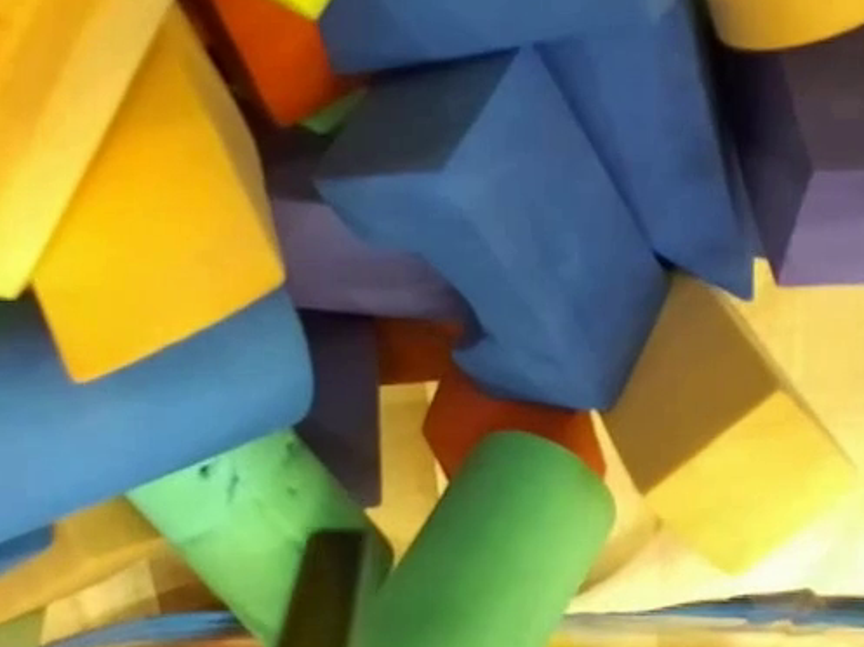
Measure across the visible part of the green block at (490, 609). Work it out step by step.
Physical size ≈ 3.6 cm
Opposite edges: (401, 560), (547, 641)
Apparent size = √((547 − 401)² + (641 − 560)²) = 167 px
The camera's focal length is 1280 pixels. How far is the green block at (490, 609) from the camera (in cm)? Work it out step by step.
Distance from the camera = focal length × physical size ÷ apparent size = 1280 × 3.6 ÷ 167 = 27.6 cm
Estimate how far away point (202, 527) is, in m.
0.277
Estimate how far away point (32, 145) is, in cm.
19.5
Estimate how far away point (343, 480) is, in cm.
30.4
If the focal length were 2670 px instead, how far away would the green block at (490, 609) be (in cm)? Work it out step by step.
Distance from the camera = focal length × physical size ÷ apparent size = 2670 × 3.6 ÷ 167 = 57.6 cm
